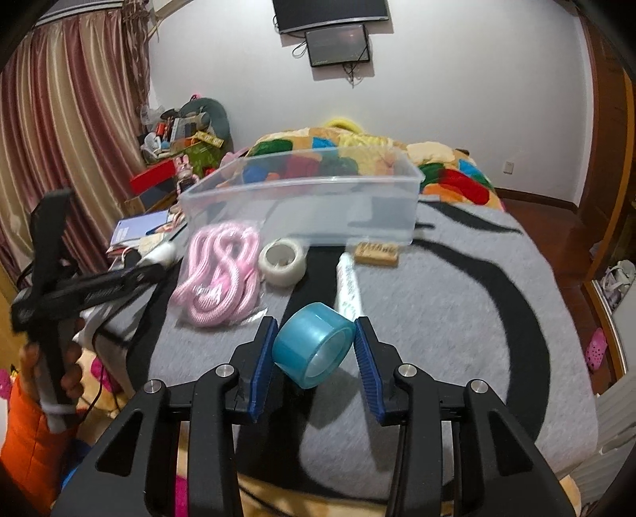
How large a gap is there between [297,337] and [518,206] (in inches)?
82.86

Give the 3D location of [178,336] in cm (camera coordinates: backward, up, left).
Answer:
(-17.8, -6.1, 11.2)

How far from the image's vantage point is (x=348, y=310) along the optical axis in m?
0.17

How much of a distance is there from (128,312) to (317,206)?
0.23 metres

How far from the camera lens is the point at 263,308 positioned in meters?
0.20

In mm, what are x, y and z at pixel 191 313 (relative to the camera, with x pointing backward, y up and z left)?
(-178, -39, 97)

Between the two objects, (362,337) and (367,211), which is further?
(367,211)

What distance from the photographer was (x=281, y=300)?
201mm

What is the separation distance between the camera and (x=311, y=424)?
0.375 feet

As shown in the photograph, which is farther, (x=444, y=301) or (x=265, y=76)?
(x=265, y=76)

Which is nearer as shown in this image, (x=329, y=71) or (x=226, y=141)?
(x=329, y=71)

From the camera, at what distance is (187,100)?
5.116 feet

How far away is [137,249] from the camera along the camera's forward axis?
2.400 ft

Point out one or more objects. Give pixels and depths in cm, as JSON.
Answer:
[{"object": "blue tape roll", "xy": [313, 344], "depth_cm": 9.5}]

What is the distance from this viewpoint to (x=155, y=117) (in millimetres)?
1524

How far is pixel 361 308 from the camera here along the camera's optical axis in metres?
0.18

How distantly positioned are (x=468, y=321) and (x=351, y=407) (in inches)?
4.15

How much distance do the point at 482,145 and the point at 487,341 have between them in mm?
1856
